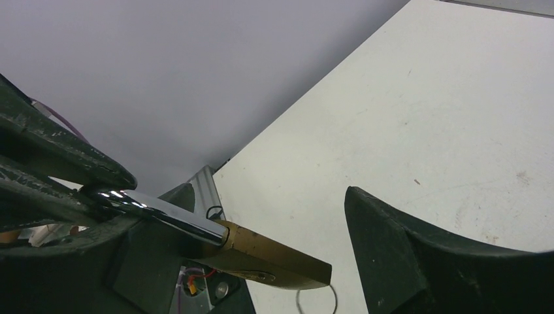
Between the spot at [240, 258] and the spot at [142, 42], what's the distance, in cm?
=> 61.0cm
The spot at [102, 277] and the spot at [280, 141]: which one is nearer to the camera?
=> The spot at [102, 277]
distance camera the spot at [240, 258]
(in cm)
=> 11.9cm
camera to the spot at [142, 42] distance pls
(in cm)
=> 59.1cm
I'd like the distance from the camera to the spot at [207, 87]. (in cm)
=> 69.6cm
